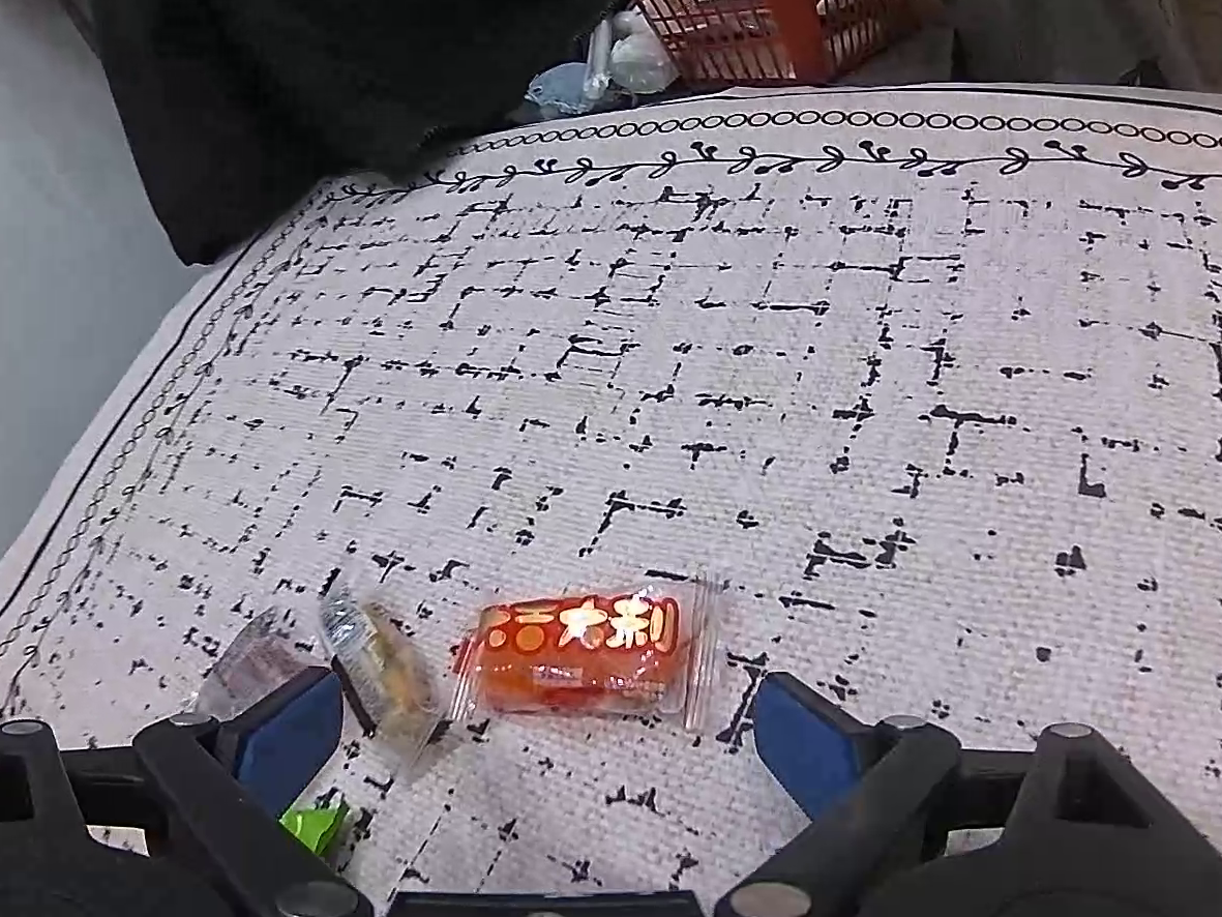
Query: In the actual world, the patterned cloth at (980, 383) is how far from the orange plastic-wrapped candy at (635, 650) (cm)? Roughly is fine. Format: JSON
Result: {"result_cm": 12}
Query: width of the orange plastic-wrapped candy (cm)? Roughly is fine. Format: JSON
Result: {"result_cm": 3}
Query: Tell me how long the orange plastic-wrapped candy is, end to end. (Unit: cm) Roughly is fine. Format: JSON
Result: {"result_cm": 6}
